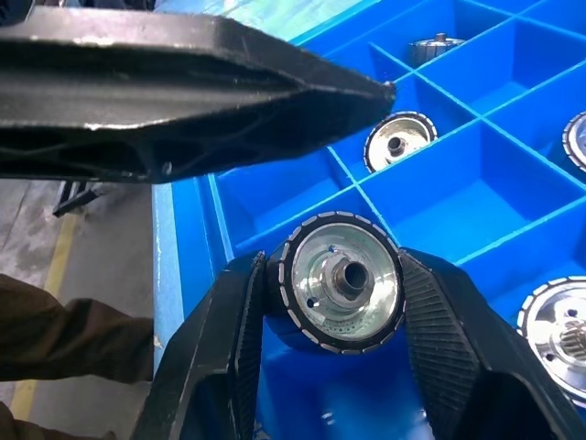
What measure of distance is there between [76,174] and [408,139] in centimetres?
16.0

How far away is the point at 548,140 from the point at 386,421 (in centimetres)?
14.6

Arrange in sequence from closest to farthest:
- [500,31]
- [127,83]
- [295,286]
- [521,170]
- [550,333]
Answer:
[127,83] → [295,286] → [550,333] → [521,170] → [500,31]

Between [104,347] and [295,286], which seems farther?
[104,347]

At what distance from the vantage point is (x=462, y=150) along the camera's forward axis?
159 mm

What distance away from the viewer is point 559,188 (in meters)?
0.128

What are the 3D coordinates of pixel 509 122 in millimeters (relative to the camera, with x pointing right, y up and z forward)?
(97, 43, 158)

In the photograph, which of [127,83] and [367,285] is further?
[367,285]

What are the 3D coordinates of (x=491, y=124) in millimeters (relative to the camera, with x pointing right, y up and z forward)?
(84, 40, 148)

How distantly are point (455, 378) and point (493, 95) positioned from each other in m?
0.193

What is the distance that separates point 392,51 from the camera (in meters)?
0.227

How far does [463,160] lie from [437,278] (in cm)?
10.6

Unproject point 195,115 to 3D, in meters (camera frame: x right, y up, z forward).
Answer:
(-0.016, 0.018, 0.063)

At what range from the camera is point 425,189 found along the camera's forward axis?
16.7cm

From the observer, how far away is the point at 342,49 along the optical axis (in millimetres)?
218

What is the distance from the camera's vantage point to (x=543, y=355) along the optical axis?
11.0 cm

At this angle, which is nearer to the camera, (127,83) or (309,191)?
(127,83)

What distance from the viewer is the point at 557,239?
0.124m

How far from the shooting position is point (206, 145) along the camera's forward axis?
0.069 metres

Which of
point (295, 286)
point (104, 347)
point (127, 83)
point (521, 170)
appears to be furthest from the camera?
point (104, 347)

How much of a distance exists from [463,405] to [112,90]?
0.082 meters

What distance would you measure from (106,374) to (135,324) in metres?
0.126

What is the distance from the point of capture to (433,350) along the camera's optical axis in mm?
72
